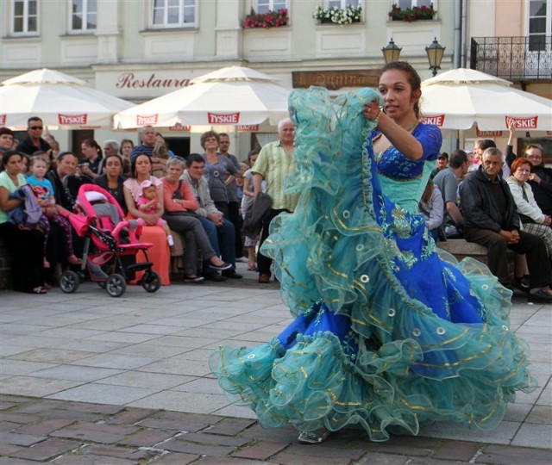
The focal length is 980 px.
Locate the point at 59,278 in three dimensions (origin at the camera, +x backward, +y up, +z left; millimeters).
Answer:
(-11617, -545, 2553)

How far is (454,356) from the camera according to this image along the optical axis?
4832 millimetres

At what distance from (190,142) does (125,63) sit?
282 cm

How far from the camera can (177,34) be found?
26906mm

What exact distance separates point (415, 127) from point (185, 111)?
1017cm

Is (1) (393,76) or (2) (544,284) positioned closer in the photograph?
(1) (393,76)

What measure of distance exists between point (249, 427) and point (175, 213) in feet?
25.0

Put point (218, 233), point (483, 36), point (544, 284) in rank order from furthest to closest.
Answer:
point (483, 36), point (218, 233), point (544, 284)

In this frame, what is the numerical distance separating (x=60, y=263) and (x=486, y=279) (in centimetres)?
719

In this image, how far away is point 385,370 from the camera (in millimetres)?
4727

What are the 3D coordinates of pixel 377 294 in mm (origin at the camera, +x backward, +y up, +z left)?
(-4789, -305, -494)

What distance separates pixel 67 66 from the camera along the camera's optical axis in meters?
28.0

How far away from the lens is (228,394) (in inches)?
217

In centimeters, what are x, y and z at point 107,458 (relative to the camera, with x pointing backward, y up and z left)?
(-460, -106, 79)

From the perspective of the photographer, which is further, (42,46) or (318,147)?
(42,46)

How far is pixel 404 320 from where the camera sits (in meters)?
4.79

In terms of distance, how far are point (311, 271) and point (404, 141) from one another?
0.81 metres

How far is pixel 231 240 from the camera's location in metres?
13.2

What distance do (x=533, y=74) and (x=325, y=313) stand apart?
2081cm

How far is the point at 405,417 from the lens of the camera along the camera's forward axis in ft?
15.7

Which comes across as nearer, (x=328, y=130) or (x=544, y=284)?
(x=328, y=130)

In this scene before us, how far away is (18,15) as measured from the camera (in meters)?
28.8

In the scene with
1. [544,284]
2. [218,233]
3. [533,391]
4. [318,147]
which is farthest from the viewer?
[218,233]
